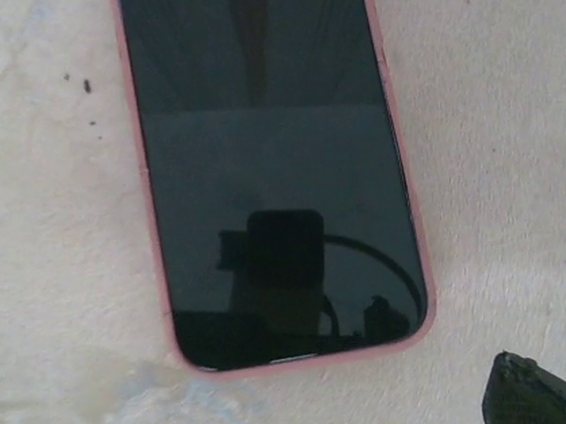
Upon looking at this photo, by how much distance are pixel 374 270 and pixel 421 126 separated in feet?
0.152

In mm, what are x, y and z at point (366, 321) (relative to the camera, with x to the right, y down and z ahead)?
(22, 29, 147)

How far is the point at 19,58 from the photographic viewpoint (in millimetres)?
160

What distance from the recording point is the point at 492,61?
16.5 centimetres

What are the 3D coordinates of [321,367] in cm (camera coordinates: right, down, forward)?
(1.1, 4.4, 15.5)

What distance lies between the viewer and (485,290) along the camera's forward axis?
0.521 ft

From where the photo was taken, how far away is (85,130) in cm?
15.9

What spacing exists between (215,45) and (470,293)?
0.102 meters

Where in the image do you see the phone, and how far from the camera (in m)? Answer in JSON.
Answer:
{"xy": [267, 119], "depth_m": 0.151}

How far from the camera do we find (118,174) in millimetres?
158

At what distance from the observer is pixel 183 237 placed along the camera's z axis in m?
0.148

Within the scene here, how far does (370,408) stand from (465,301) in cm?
4.0

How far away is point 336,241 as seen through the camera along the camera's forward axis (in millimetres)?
148

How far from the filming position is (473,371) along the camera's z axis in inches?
6.17

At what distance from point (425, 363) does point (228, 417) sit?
0.190 feet

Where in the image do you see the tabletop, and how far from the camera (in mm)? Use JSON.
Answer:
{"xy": [551, 79], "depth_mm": 165}
